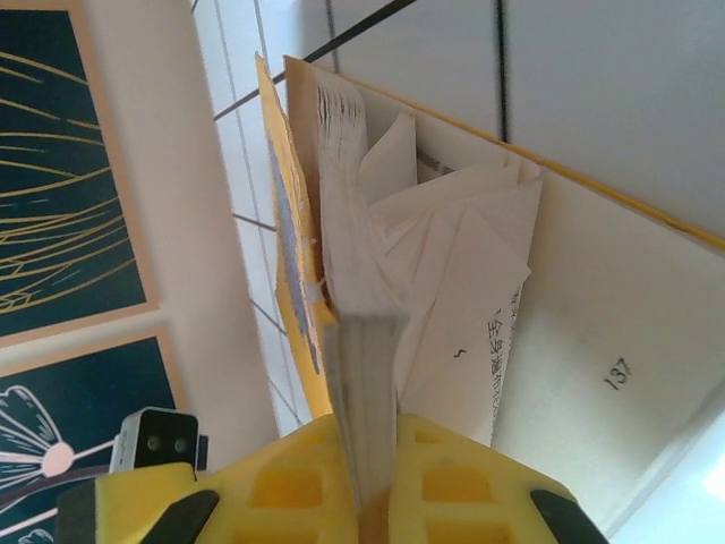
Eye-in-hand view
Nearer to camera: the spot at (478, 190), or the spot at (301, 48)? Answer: Going with the spot at (478, 190).
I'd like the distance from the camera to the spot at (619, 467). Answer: 11.5 centimeters from the camera.
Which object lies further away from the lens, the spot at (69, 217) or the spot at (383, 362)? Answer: That's the spot at (69, 217).
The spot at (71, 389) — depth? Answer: Roughly 50.0 centimeters from the viewpoint.
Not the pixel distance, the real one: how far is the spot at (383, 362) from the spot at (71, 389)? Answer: Around 55.9 centimeters, point to point.
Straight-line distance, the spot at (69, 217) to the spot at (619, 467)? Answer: 52.8 centimeters or so.
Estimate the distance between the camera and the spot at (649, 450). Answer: Roughly 10.6 centimeters from the viewpoint.
